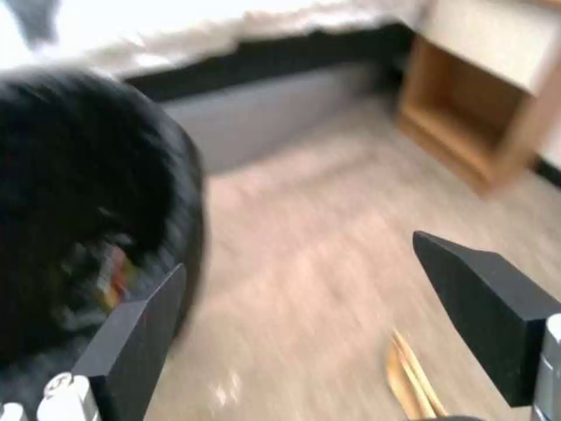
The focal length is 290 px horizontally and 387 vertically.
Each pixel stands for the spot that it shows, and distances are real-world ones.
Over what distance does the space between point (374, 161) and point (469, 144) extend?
1.118 feet

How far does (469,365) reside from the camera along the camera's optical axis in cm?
60.6

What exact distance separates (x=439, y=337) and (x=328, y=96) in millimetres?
686

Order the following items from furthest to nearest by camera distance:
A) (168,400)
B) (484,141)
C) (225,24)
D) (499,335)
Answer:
(484,141) > (225,24) > (168,400) > (499,335)

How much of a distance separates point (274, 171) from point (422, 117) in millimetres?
637

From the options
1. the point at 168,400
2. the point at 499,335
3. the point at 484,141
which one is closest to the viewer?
the point at 499,335

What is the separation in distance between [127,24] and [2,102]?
1.036ft

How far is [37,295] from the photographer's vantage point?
41.2cm

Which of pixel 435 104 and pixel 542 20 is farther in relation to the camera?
pixel 435 104

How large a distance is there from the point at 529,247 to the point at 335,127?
27.51 inches

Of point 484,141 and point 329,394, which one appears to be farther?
point 484,141

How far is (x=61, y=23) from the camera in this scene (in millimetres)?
511

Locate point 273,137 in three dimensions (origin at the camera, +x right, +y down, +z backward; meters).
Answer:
(-0.026, -0.171, -0.951)

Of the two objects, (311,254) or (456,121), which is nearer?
(311,254)

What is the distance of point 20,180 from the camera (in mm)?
353

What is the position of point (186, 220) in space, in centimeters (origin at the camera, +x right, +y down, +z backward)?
(-9.3, 1.1, -28.4)

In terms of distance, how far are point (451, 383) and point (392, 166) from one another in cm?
60.7

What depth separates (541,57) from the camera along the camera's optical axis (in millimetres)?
733

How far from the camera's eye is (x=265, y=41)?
773 mm

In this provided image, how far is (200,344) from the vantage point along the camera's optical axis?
57.9 cm

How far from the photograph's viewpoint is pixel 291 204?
2.855 feet

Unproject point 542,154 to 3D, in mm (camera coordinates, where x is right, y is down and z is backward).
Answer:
(913, -135, -998)

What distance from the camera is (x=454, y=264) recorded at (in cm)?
10.3
